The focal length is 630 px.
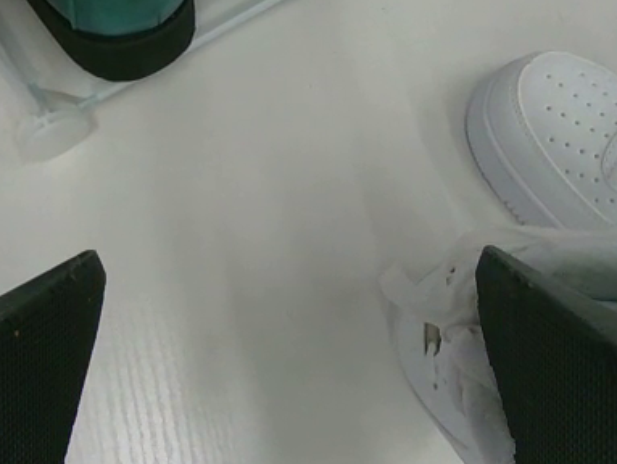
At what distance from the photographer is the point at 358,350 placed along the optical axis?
0.33 m

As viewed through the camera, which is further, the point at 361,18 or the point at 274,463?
the point at 361,18

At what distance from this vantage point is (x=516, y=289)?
124 millimetres

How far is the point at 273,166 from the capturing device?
0.35 metres

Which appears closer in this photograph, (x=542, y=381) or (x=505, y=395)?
(x=542, y=381)

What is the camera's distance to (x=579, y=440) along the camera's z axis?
9.9 centimetres

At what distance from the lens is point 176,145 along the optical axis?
343 millimetres

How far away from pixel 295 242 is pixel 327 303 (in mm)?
36

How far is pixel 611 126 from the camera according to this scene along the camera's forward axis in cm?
30.5

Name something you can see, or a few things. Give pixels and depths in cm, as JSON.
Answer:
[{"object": "tabletop", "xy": [236, 165], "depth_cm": 34.5}]

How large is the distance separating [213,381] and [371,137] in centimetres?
15.6

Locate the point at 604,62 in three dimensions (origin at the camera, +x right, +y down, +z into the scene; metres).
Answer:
(0.182, -0.104, 0.382)

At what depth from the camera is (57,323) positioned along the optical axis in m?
0.12

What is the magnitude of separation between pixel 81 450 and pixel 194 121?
177 mm

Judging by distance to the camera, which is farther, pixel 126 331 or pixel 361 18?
pixel 361 18

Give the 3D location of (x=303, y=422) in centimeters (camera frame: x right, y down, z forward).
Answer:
(-0.3, 9.5, 32.4)

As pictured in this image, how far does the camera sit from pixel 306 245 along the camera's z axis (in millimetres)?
341

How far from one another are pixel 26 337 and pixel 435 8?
335 millimetres
